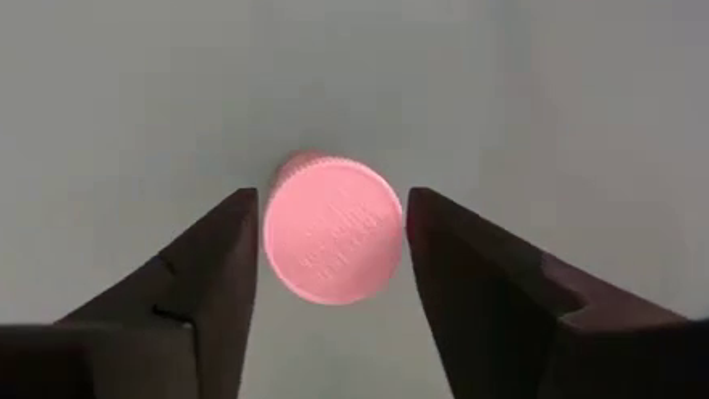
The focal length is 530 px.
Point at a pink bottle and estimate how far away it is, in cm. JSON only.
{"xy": [331, 227], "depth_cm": 9.5}
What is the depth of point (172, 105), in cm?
15.5
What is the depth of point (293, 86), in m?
0.156
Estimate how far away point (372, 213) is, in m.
0.096
